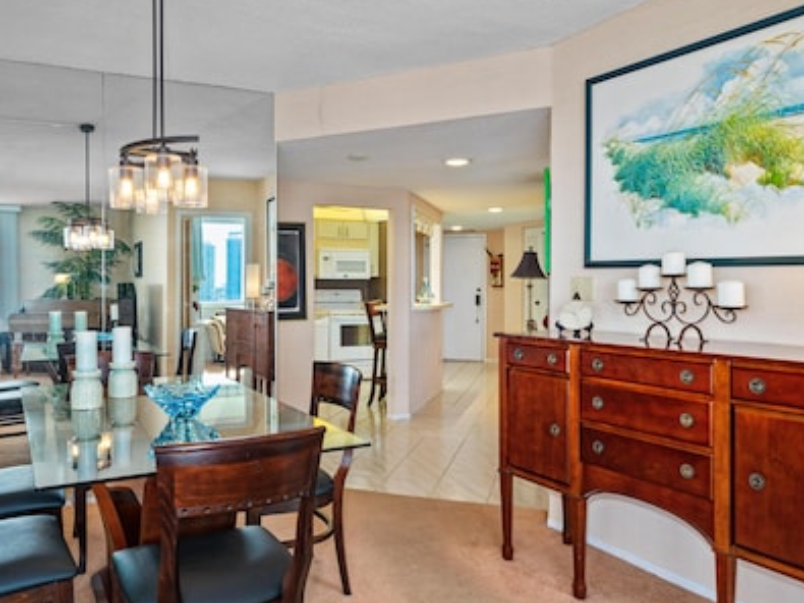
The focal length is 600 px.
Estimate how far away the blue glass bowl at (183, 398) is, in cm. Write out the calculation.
Edges: (144, 391), (222, 386)
Real size: about 31.7 cm
Size in the image = sqrt((222 - 144)^2 + (391 - 386)^2) = 78 px
Distance = focal length * real size / size in the image = 600 * 31.7 / 78 = 243.8 cm
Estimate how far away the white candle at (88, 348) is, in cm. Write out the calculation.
Edges: (86, 330), (87, 372)
Real size: about 18.2 cm
Size in the image = sqrt((87 - 86)^2 + (372 - 330)^2) = 42 px
Distance = focal length * real size / size in the image = 600 * 18.2 / 42 = 260.0 cm
